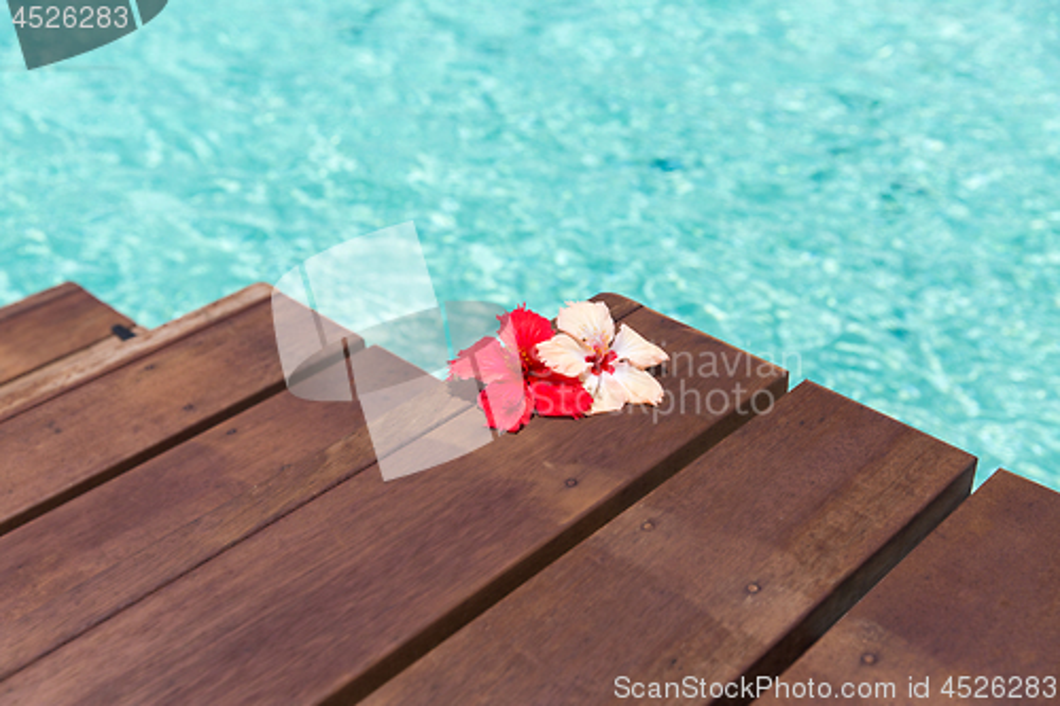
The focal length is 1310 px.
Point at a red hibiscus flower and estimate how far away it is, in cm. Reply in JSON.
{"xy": [518, 374], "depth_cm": 88.7}
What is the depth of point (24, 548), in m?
0.823
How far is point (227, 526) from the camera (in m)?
0.812
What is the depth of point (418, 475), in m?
0.830
